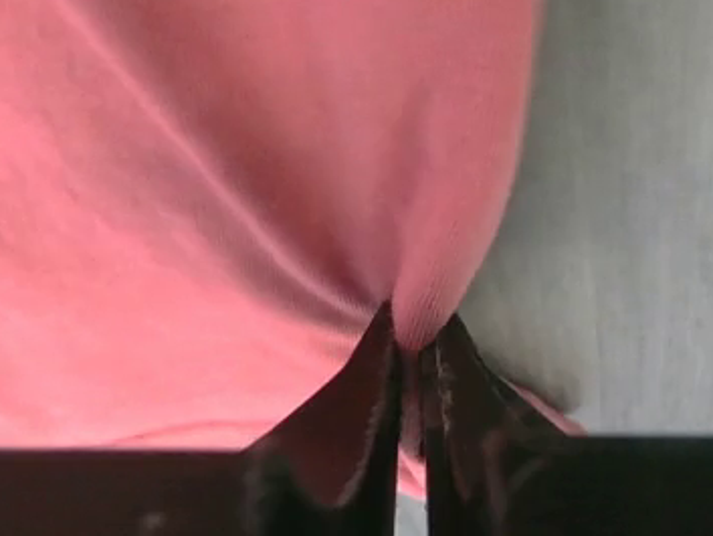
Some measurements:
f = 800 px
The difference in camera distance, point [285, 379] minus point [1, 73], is 53mm.
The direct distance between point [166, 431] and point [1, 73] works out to 105mm.
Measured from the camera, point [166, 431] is 197mm away.
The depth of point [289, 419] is 92mm.
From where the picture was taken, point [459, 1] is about 92mm away.
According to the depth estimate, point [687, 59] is 94mm from the camera.
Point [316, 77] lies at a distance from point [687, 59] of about 48mm.
